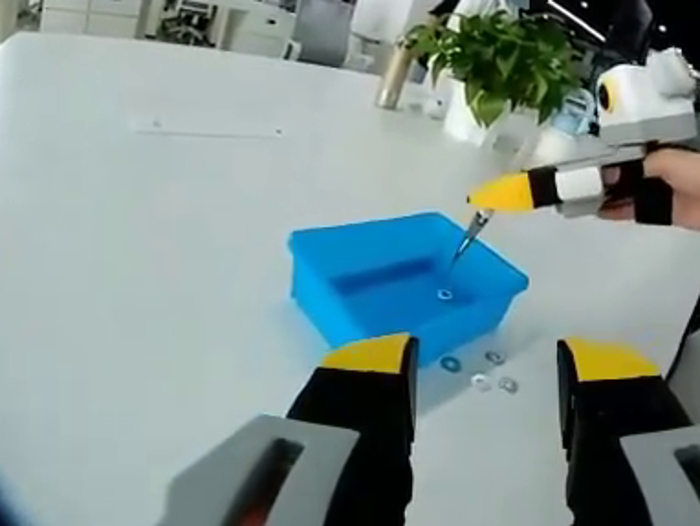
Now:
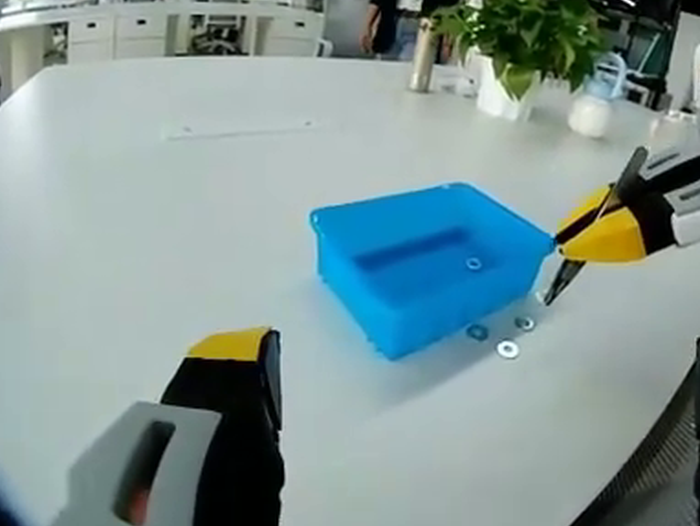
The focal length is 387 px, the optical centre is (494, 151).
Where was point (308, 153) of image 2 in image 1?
[279, 163]
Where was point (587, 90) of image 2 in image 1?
[554, 123]
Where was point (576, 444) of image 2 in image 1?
[549, 473]
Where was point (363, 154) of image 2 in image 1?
[333, 171]
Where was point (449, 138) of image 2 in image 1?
[417, 160]
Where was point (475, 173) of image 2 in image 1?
[445, 201]
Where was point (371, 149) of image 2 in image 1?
[341, 165]
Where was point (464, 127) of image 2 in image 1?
[433, 151]
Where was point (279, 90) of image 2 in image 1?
[250, 92]
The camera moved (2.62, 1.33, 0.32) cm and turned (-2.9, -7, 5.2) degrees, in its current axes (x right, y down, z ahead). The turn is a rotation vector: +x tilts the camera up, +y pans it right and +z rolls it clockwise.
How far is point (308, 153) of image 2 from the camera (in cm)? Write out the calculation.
Same point in image 1: (279, 163)
Lens distortion: too large to triangulate
Estimated depth ≈ 47.8 cm
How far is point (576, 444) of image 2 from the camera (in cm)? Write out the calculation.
Same point in image 1: (549, 473)
Lens distortion: too large to triangulate
Estimated depth ≈ 18.7 cm
